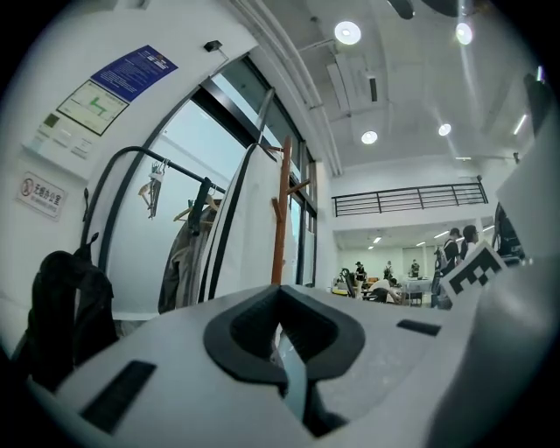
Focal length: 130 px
farther target (the point at (308,248), the point at (339,226)): point at (339,226)
the point at (306,126) distance from the point at (306,167) (m): 1.10
closer one (the point at (360,151), the point at (306,126)): point at (306,126)
greater camera distance (the point at (372,248), the point at (306,167)): point at (372,248)
viewer distance to the point at (386,198) (m): 3.73
